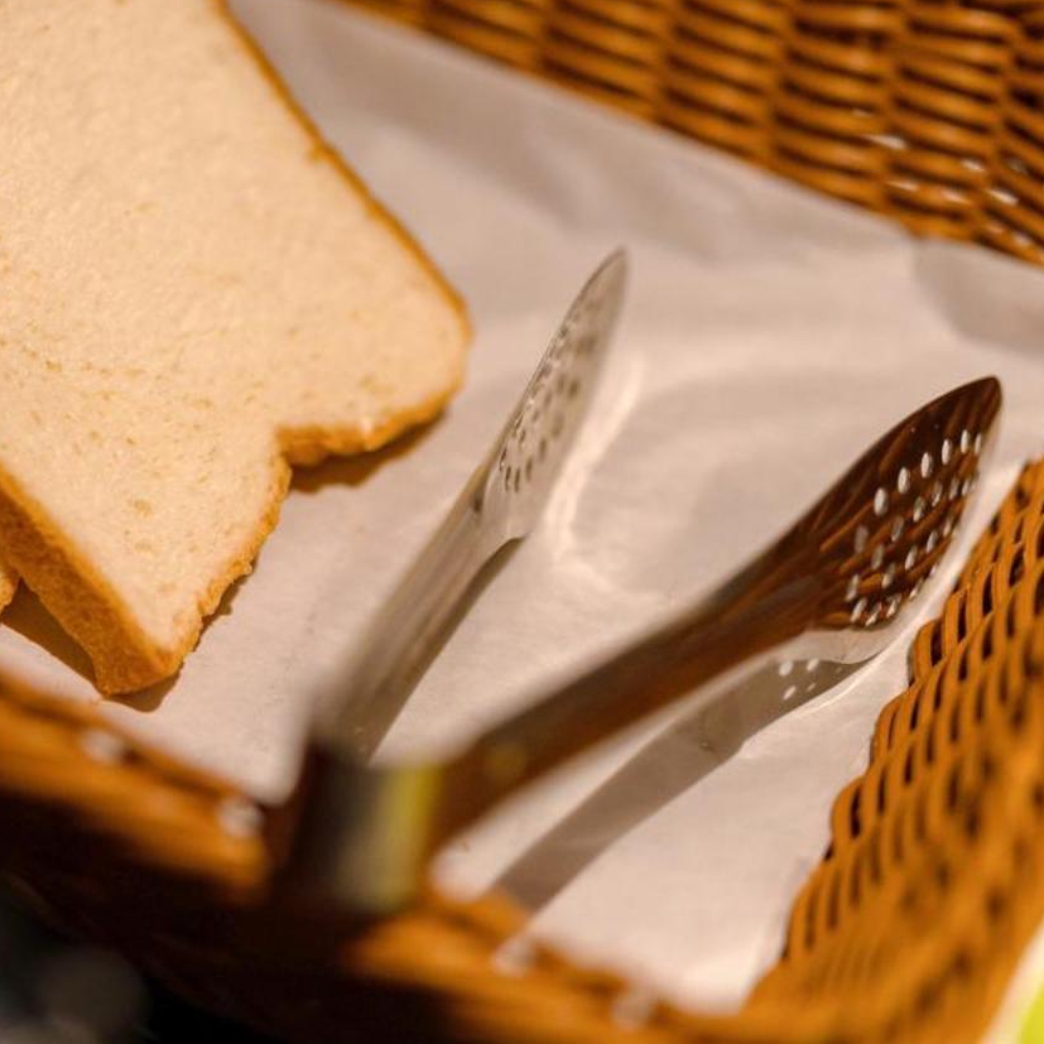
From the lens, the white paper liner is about 568 mm away.
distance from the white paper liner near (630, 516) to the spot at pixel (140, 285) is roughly 95 mm
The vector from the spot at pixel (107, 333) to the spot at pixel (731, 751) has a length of 123 mm.
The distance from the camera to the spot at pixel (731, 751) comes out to 518 mm.
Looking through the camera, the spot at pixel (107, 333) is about 554 mm away.
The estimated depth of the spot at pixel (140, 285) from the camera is 564 mm.
